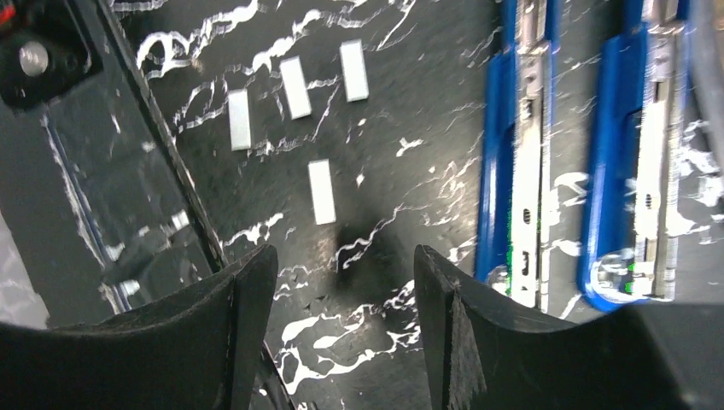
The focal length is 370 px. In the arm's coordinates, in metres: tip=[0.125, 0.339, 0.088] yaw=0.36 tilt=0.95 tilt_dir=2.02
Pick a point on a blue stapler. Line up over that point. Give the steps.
Blue stapler: pixel (627, 262)
Spot straight below the gripper: (363, 247)
Gap right in the picture ≈ 0.136 m
Gap up in the picture ≈ -0.007 m
Picture right, in the arm's axes = (cos(yaw), sin(yaw)) = (cos(0.36), sin(0.36)) = (0.936, 0.352)
Picture up, in the arm's axes = (-sin(yaw), cos(yaw)) = (-0.352, 0.936)
Move = gap right × picture right + gap up × picture up = 0.136 × (0.936, 0.352) + (-0.007) × (-0.352, 0.936) = (0.130, 0.041) m
Target = tip + move = (0.125, 0.339) + (0.130, 0.041) = (0.255, 0.380) m
Distance to move = √(0.130² + 0.041²) = 0.136 m
Lined up before moving (within 0.02 m)? 0.136 ≥ 0.02, so no
